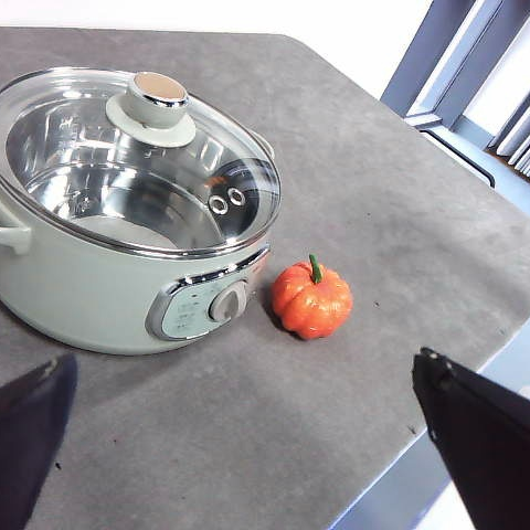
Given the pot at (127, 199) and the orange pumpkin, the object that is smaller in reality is the orange pumpkin.
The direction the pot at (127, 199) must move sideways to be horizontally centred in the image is right.
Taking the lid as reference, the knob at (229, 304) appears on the right side in the photo.
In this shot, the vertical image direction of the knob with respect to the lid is down.
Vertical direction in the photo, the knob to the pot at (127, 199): up.
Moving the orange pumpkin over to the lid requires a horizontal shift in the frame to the left.
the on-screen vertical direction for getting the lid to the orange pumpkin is down
